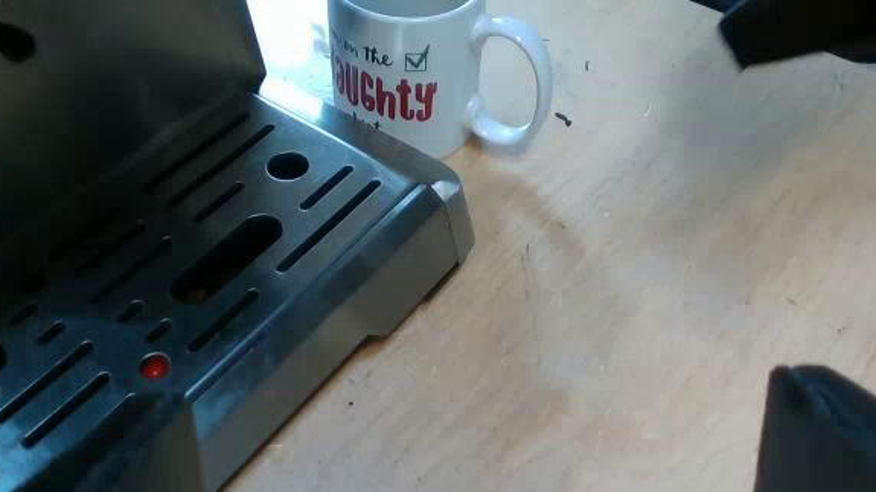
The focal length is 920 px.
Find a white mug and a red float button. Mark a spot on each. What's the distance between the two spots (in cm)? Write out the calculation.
White mug: at (407, 40), depth ≈ 44.0 cm
Red float button: at (154, 367), depth ≈ 34.0 cm
Difference in the image plane ≈ 16.7 cm
Depth difference = 44.0 - 34.0 = 10.0 cm
Distance = sqrt(difference in the image plane^2 + depth difference^2) = sqrt(16.7^2 + 10.0^2) = 19.5 cm
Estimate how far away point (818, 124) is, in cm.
54.5
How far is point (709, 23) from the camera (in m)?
0.613
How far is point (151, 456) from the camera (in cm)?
10.1
